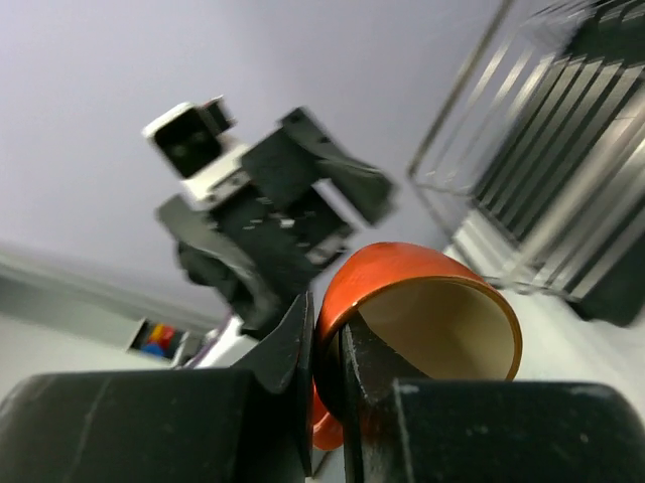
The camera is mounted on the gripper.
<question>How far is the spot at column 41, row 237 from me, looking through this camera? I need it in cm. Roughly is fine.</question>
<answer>Somewhere near 67 centimeters.</answer>
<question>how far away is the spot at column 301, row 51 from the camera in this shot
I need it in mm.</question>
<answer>Somewhere near 568 millimeters.</answer>
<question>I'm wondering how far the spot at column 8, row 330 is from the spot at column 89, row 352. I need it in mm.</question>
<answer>It's about 493 millimeters.</answer>
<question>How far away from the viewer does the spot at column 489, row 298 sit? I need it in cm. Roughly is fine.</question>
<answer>Approximately 14 centimeters.</answer>
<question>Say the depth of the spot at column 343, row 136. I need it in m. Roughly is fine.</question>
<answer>Roughly 0.63 meters from the viewpoint.</answer>
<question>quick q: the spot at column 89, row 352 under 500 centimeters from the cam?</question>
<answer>Yes.</answer>
